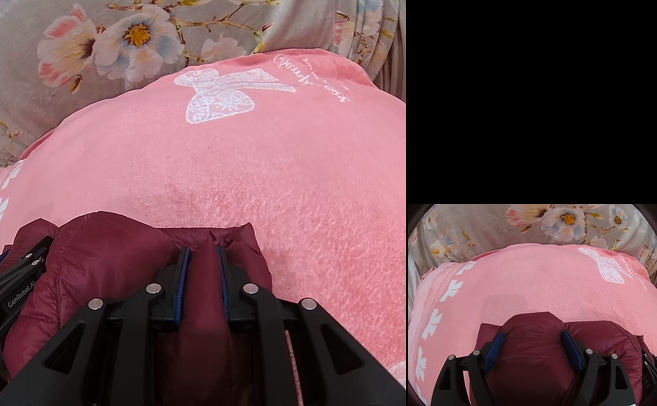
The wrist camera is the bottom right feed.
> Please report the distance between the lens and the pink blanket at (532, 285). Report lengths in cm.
22.1 centimeters
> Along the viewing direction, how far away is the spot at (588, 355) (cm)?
6.5 centimeters
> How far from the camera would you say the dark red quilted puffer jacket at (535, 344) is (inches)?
4.2 inches
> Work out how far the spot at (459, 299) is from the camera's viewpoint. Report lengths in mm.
224 millimeters
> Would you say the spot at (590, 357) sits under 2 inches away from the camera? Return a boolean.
false
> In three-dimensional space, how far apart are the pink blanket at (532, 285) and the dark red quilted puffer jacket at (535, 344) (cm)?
14.9 centimeters
